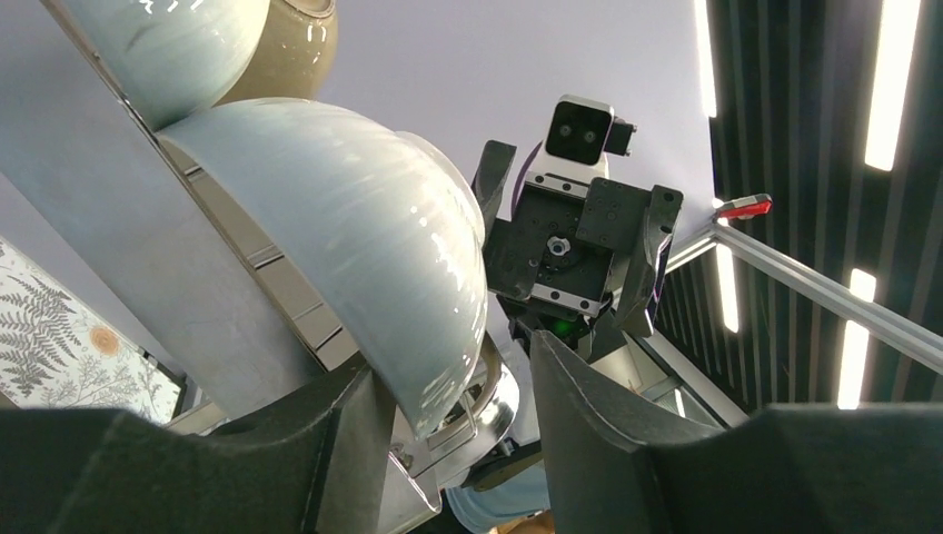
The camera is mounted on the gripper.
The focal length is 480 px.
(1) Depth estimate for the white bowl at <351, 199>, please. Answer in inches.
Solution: 4.4 in.
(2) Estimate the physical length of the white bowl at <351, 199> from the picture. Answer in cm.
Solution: 9.1 cm.
